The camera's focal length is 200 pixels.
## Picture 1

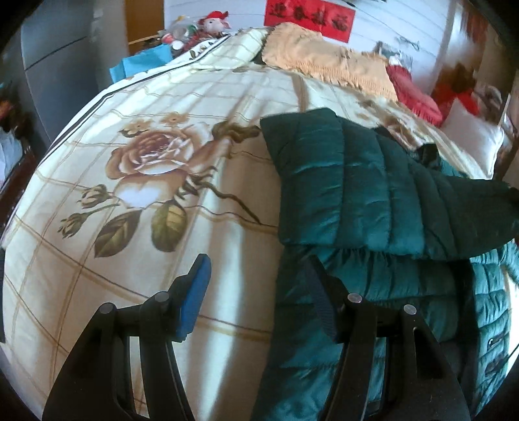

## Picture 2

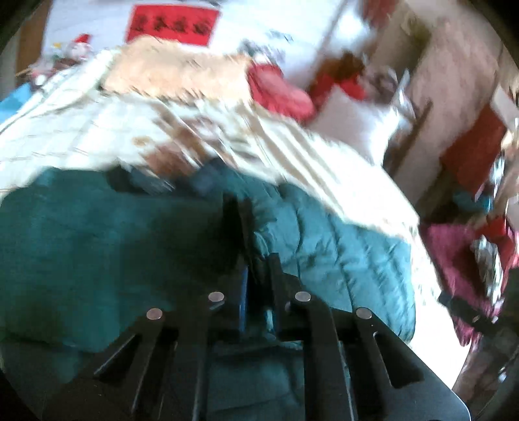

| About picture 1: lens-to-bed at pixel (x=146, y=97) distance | 35cm |
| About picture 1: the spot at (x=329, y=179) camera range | 16cm |
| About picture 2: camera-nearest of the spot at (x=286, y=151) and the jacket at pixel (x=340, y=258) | The jacket at pixel (x=340, y=258) |
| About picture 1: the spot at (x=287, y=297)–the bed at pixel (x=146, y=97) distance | 47cm |
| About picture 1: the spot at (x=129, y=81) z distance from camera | 38cm |
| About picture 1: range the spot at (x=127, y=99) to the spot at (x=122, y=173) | 24cm |
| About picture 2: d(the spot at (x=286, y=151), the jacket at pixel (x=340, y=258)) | 32cm |
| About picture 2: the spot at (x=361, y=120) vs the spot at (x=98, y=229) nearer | The spot at (x=98, y=229) |
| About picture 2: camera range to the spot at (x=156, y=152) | 31cm |
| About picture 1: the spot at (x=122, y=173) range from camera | 22cm |
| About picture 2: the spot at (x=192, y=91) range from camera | 66cm |
